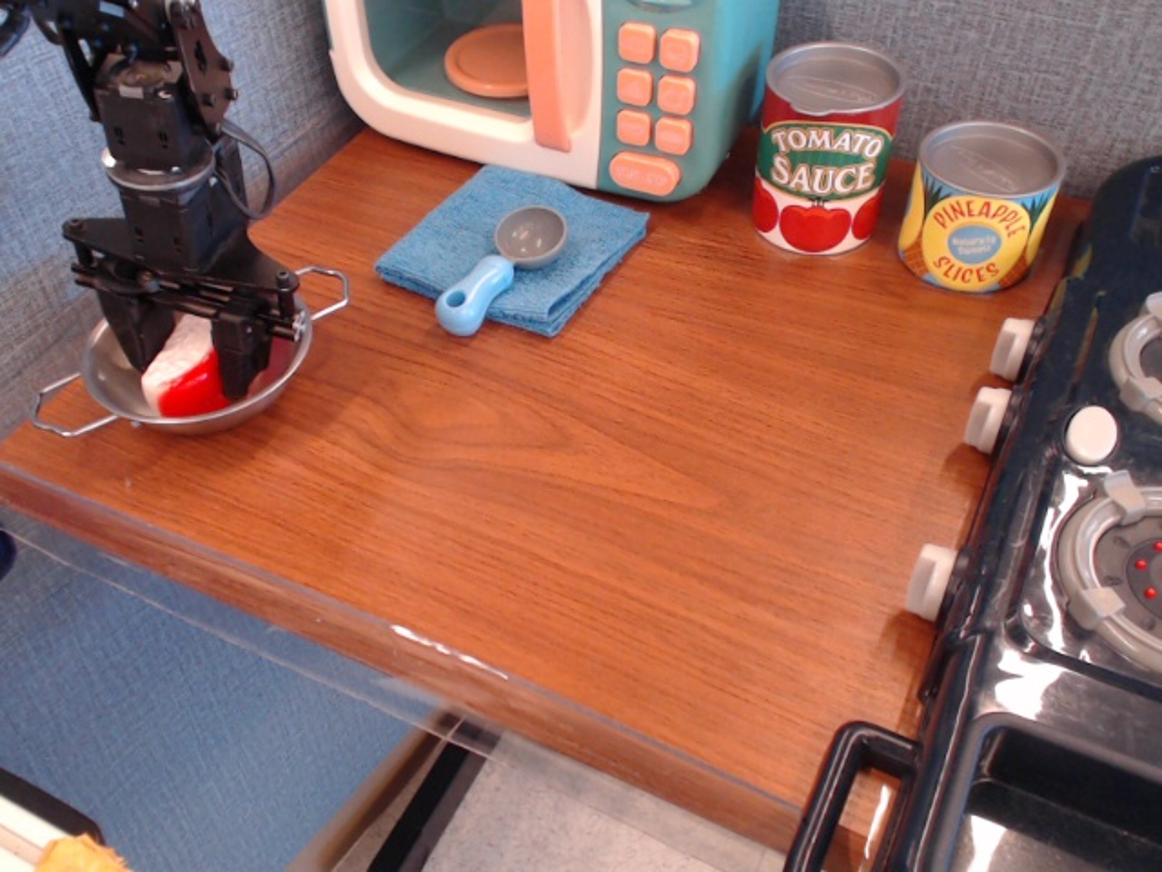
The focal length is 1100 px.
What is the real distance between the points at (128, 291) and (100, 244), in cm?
2.2
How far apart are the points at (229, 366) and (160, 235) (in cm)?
6.3
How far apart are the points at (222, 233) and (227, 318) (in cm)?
3.7
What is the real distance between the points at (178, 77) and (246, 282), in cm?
8.2
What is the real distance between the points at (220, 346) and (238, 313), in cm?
1.9
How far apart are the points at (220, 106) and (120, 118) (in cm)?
3.8
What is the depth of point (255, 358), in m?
0.49
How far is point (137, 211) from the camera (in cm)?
43.1
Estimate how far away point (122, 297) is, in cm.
46.3
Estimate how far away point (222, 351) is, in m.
0.47
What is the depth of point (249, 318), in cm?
45.8
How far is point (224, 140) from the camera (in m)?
0.44
